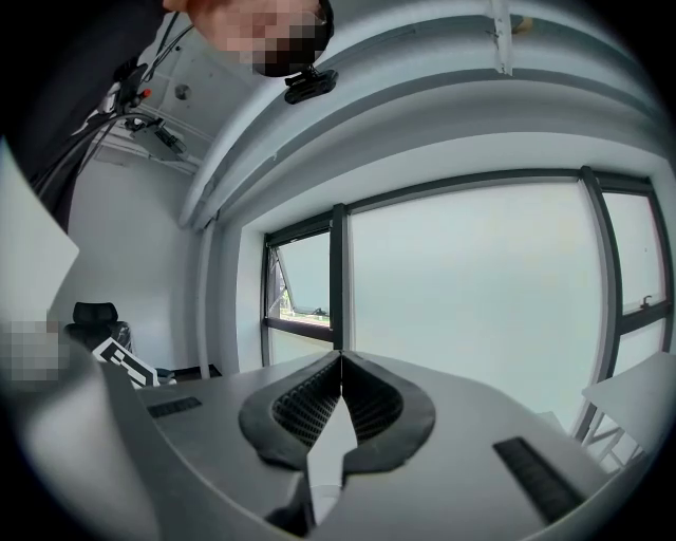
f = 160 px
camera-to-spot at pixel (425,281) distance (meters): 0.78
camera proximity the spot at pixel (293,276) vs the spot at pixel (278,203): spot at pixel (278,203)
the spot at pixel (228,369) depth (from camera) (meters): 1.33
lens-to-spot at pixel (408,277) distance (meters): 0.83
